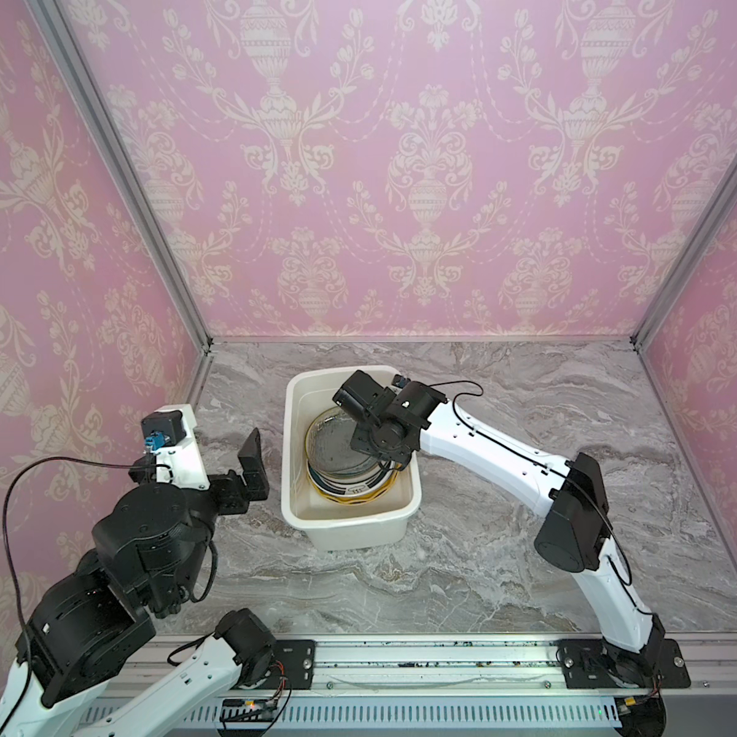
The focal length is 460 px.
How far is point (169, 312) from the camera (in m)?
1.12
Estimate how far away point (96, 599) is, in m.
0.39
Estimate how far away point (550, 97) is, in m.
0.82
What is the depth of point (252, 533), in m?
0.90
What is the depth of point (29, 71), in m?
0.69
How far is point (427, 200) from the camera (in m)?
0.97
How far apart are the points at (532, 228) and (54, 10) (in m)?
0.91
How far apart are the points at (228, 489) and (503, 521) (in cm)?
59.9
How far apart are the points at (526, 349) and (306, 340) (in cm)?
60.1
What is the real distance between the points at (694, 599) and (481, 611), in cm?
38.9
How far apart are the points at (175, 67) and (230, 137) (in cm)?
13.0
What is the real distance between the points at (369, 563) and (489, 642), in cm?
25.1
